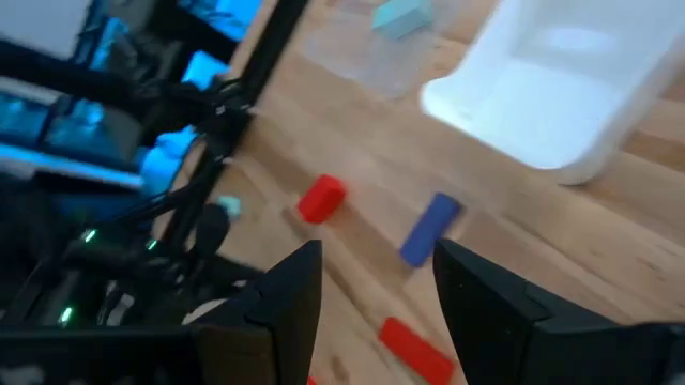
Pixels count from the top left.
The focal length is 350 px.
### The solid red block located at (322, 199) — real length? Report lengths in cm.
6.5

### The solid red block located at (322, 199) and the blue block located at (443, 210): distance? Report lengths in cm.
15.5

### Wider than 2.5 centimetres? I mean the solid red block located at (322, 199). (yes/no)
yes

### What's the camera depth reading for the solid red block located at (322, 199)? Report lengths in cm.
42.7

